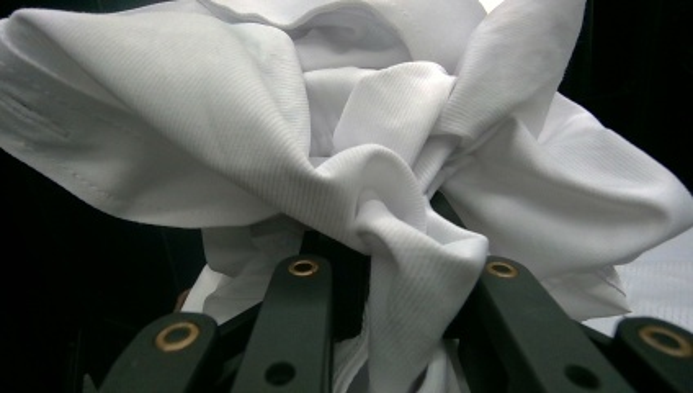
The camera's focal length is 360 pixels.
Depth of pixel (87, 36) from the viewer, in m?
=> 0.075 m
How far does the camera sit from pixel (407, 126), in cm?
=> 8.5 cm
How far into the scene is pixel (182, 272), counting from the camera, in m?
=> 1.224 m
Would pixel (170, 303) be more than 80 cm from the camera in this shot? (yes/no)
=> yes
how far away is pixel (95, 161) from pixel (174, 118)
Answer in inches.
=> 1.3 in
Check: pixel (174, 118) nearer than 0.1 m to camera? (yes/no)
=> yes
